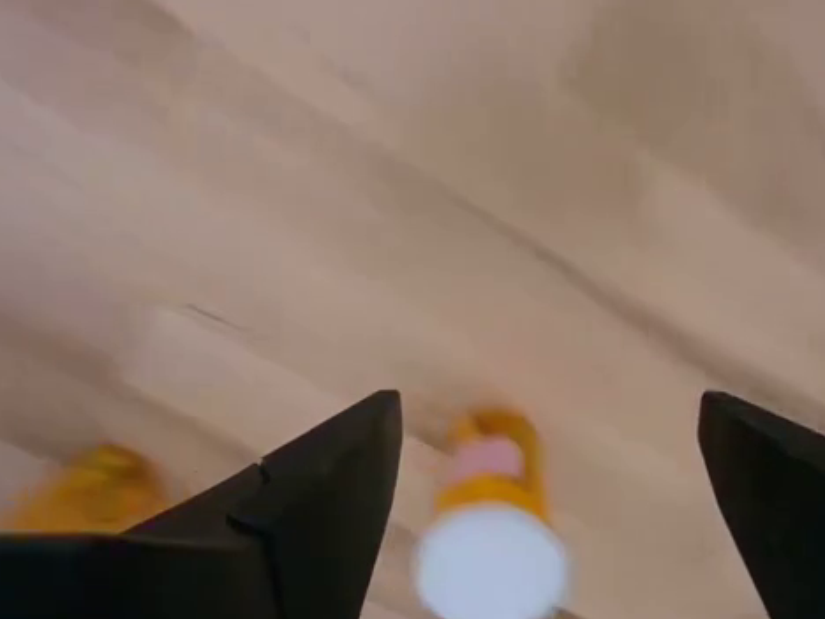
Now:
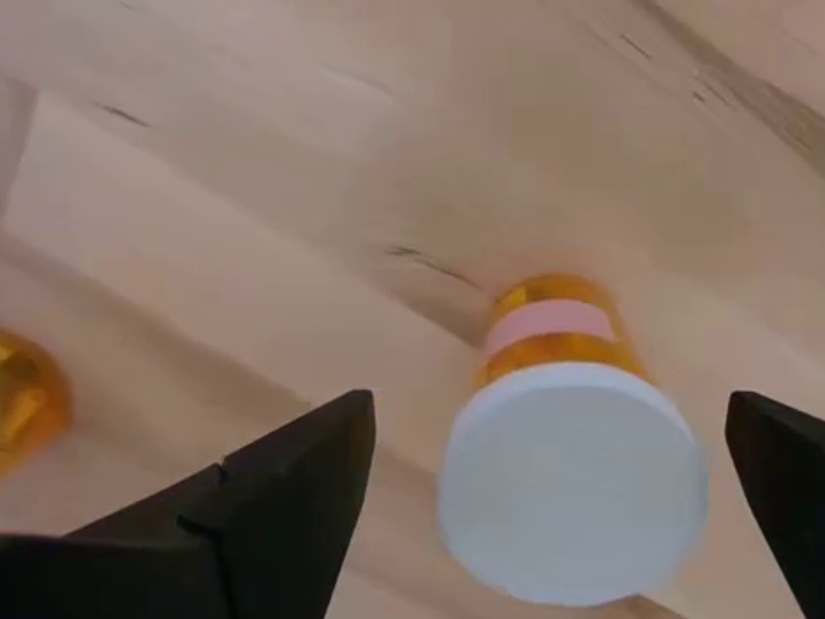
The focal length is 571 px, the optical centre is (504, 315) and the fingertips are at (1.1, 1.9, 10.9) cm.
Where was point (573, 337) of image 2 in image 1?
[499, 477]
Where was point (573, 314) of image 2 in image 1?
[503, 455]
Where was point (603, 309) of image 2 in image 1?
[522, 447]
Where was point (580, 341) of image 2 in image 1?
[503, 480]
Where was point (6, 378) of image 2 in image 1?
[119, 477]
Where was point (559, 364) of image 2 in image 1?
[488, 500]
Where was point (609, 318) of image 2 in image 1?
[524, 455]
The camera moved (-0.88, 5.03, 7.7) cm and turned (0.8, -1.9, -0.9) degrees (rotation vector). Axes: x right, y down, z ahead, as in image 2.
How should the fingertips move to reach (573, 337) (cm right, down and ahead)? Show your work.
In image 1: (499, 477)
Lens distortion: small
Without the rotation = (499, 477) rotated by (-0.8, 1.9, 0.9) degrees = (515, 486)
Shift in y = 486 - 337 = 149 px
Pixels from centre = 486 - 315 = 171 px
Depth = (focal length · move down - pixels from centre · move ahead) / shift = (571 · 5.03 - 171 · 7.7) / 149 = (2872.13 - 1316.7) / 149 = 1555.43 / 149 = 10.4 cm
Right of the camera = (x - centre x) · depth / focal length = (573 - 504) · 10.4 / 571 = 1.3 cm
Down from the camera = (y - centre y) · depth / focal length = (337 - 315) · 10.4 / 571 = 0.4 cm
From the fingertips = (right, down, depth) - fingertips = (1.3, 0.4, 10.4) - (1.1, 1.9, 10.9) = (0.2, -1.5, -0.5) cm
Between the fingers? maybe
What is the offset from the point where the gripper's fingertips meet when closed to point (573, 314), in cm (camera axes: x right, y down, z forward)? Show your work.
In image 1: (503, 455)
Lens distortion: small
Without the rotation = (503, 455) rotated by (-0.8, 1.9, 0.9) degrees = (520, 464)
Shift in y = 464 - 314 = 150 px
Pixels from centre = 464 - 315 = 149 px
Depth = (focal length · move down - pixels from centre · move ahead) / shift = (571 · 5.03 - 149 · 7.7) / 150 = (2872.13 - 1147.3) / 150 = 1724.83 / 150 = 11.5 cm
Right of the camera = (x - centre x) · depth / focal length = (573 - 504) · 11.5 / 571 = 1.4 cm
Down from the camera = (y - centre y) · depth / focal length = (314 - 315) · 11.5 / 571 = 0.0 cm
From the fingertips = (right, down, depth) - fingertips = (1.4, 0.0, 11.5) - (1.1, 1.9, 10.9) = (0.3, -1.9, 0.6) cm
Between the fingers? maybe
